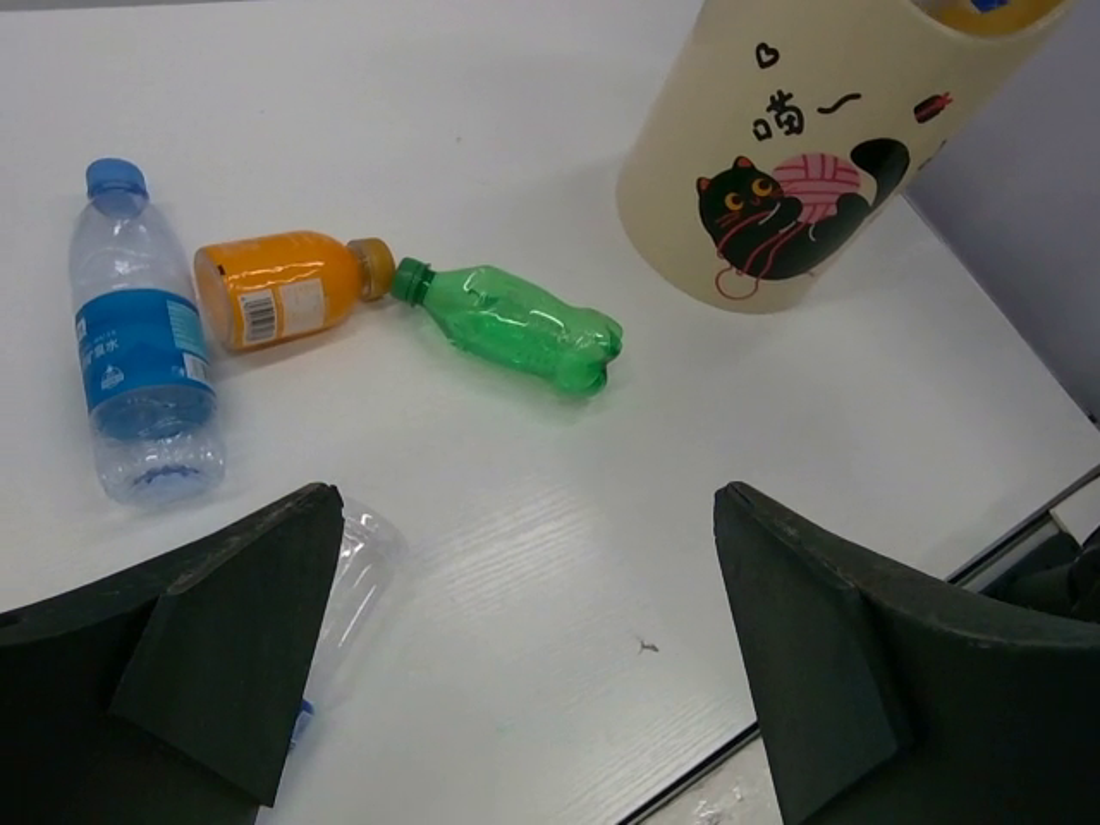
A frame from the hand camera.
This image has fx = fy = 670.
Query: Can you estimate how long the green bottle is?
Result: 0.156 m
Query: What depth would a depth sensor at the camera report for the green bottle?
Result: 0.447 m
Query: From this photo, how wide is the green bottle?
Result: 0.059 m
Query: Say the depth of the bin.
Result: 0.438 m
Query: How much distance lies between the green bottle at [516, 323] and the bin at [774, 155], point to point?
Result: 0.202 m
